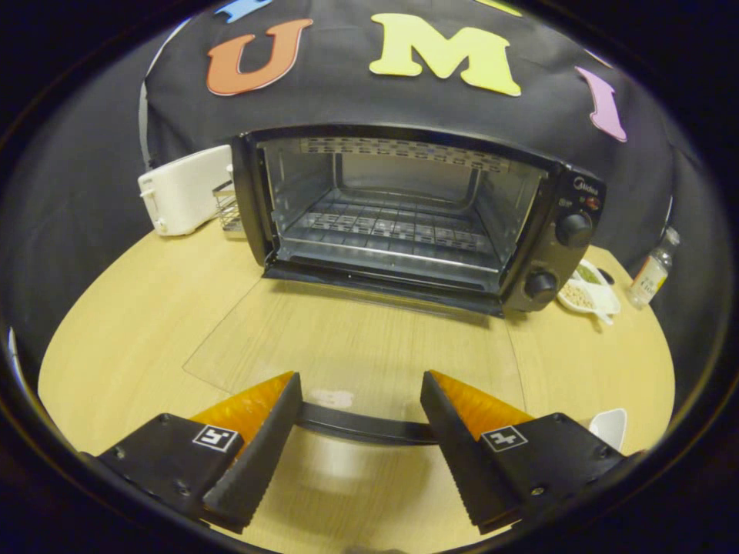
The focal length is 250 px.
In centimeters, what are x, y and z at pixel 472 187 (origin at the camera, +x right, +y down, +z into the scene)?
(17.9, -17.9, 37.8)

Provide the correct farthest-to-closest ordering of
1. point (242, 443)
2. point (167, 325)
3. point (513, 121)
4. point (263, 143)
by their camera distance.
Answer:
point (513, 121)
point (167, 325)
point (263, 143)
point (242, 443)

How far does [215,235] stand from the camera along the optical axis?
1.301 feet

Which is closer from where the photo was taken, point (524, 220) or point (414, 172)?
point (524, 220)

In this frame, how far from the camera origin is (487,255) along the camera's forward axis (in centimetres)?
27.8

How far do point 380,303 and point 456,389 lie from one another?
6.49 inches

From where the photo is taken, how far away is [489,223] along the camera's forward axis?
11.68 inches

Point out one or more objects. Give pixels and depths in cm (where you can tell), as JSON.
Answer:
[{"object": "toaster oven", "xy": [416, 219], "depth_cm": 35.3}, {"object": "white dish", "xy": [610, 425]}]

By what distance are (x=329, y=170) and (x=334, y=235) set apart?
0.536ft

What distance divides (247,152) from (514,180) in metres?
0.272

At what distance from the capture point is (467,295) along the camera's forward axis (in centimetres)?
24.5

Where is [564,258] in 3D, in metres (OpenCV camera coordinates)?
(0.183, -0.020, 0.178)

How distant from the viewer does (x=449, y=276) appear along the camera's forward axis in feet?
0.842

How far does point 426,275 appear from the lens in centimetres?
25.4

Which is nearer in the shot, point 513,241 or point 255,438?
point 255,438

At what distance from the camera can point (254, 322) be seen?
9.23 inches

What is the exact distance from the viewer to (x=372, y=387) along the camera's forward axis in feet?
0.607

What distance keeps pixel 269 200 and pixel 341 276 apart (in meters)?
0.120
